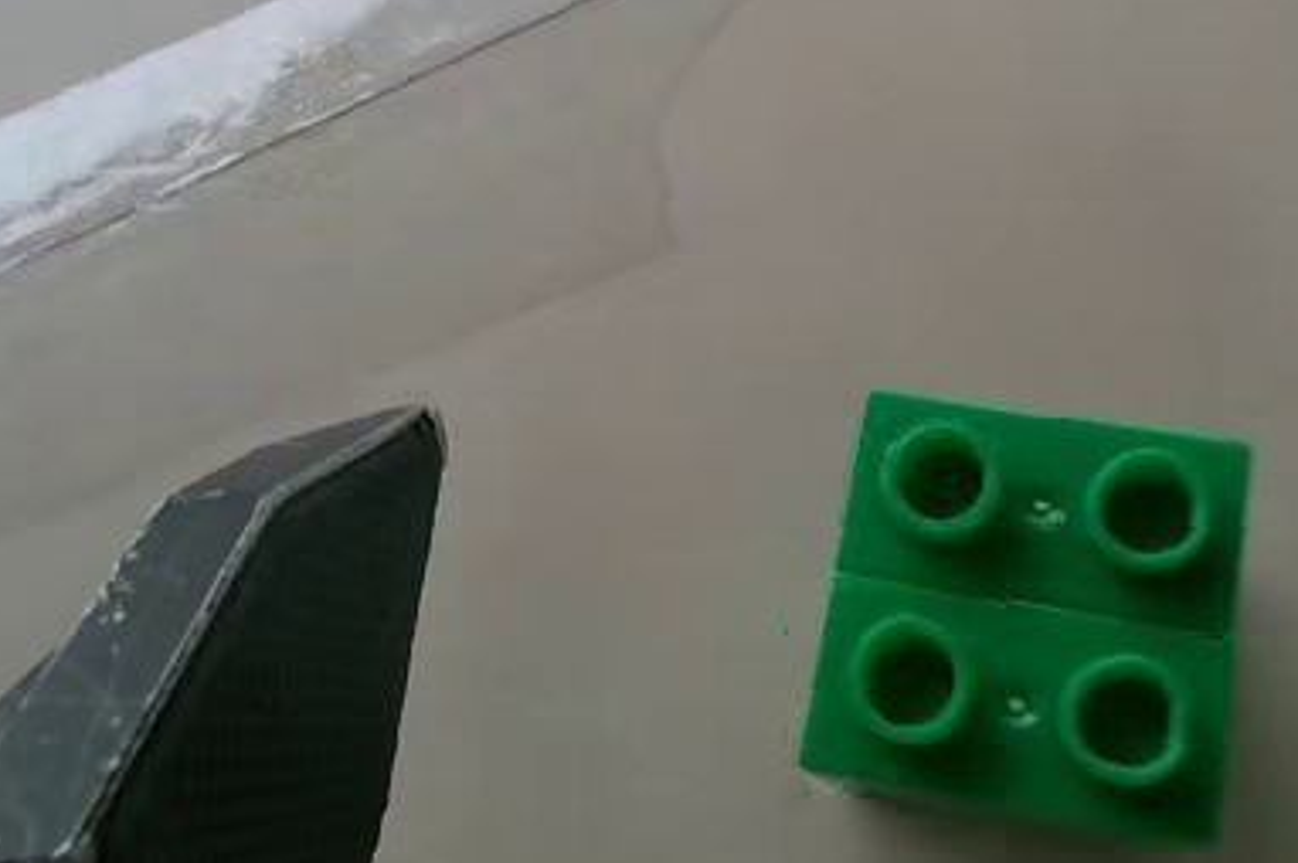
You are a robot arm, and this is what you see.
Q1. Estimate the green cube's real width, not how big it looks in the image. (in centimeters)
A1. 3.0 centimeters

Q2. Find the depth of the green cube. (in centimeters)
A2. 10.1 centimeters

